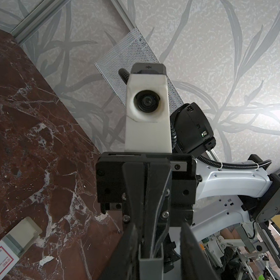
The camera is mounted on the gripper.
TCP to the staples located at x=150, y=271, side/vertical/depth components? Give it in centimeters. Count right and up and forward as positive.
[-0.3, -1.1, -1.2]
